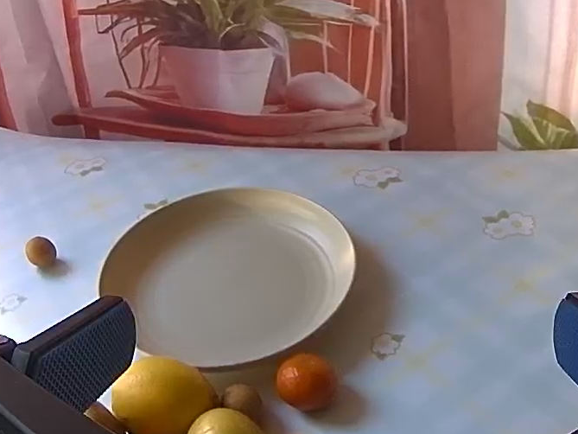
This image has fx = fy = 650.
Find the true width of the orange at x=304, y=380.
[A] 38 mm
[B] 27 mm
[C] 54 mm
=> A
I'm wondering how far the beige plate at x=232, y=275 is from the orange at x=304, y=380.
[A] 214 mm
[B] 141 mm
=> B
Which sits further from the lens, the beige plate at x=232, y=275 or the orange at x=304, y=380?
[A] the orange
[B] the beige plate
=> B
